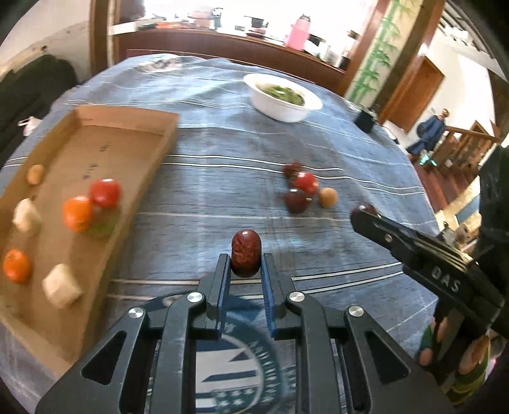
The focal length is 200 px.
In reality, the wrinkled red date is 1.9 centimetres wide.
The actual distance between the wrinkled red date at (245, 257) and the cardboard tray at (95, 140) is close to 27.1 centimetres.
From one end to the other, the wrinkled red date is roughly 3.1 centimetres.
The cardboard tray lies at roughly 21.2 centimetres from the camera.
